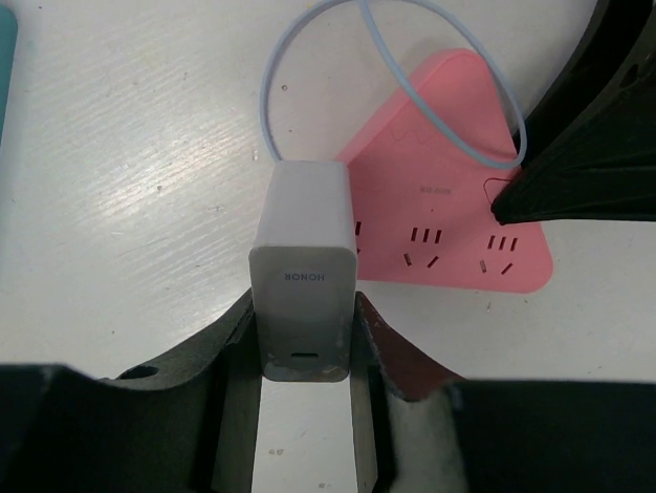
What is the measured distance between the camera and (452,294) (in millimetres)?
255

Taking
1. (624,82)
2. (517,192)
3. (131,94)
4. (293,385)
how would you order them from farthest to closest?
(293,385)
(131,94)
(517,192)
(624,82)

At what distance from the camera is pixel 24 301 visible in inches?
9.20

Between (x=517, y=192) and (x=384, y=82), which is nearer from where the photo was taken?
(x=517, y=192)

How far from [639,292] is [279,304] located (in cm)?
26.4

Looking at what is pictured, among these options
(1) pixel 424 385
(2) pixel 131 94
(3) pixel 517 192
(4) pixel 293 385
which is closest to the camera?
(1) pixel 424 385

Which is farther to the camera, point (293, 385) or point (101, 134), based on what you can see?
point (293, 385)

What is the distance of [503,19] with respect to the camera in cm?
22.7

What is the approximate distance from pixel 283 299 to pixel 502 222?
0.132 metres

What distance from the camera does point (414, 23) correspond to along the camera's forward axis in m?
0.223

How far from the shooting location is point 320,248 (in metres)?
0.109

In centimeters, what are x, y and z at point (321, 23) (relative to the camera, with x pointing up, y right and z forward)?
(11.9, -0.4, 21.9)

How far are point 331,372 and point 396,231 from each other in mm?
88

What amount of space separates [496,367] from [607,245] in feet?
0.343

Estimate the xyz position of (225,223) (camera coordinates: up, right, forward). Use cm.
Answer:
(1.3, -5.8, 23.5)

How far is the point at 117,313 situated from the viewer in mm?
240

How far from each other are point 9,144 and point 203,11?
0.412 ft

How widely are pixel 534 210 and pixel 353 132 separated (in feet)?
0.338

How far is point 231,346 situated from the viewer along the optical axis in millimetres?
92

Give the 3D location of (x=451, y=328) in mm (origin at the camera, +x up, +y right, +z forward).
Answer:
(-52, 78, 259)

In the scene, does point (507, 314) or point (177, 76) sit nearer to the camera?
point (177, 76)

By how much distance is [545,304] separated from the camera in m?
0.262

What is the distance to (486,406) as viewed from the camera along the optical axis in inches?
1.29
